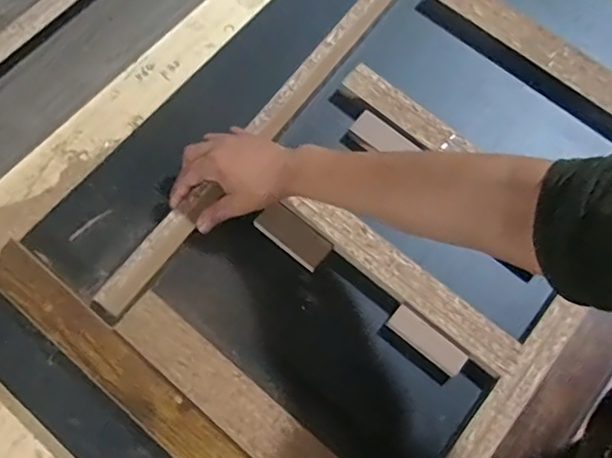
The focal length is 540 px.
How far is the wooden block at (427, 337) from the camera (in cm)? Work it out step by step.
Edges: (392, 313), (462, 369)
True size ≈ 8.7 cm
Size in the image = sqrt((462 - 392)^2 + (369 - 313)^2) = 90 px
Distance = focal length * true size / size in the image = 540 * 8.7 / 90 = 52.2 cm
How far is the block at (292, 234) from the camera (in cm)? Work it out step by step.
Edges: (263, 211), (323, 260)
True size ≈ 8.1 cm
Size in the image = sqrt((323 - 263)^2 + (260 - 211)^2) = 77 px
Distance = focal length * true size / size in the image = 540 * 8.1 / 77 = 56.8 cm
